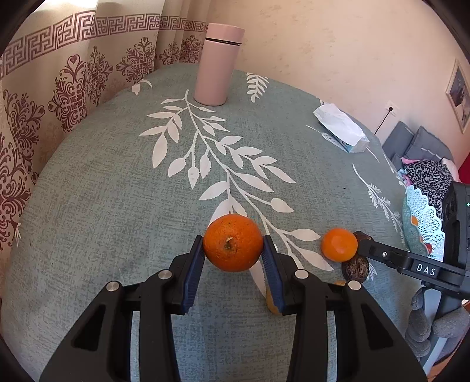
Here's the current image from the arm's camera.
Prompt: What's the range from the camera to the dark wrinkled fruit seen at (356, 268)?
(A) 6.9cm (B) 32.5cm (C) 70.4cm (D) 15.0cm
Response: D

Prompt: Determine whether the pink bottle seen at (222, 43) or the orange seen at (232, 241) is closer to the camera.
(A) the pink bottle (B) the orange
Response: B

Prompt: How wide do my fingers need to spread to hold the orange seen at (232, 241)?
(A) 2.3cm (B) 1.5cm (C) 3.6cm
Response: C

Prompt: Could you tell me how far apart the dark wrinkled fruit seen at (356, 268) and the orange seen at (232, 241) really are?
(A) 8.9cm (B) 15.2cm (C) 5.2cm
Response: B

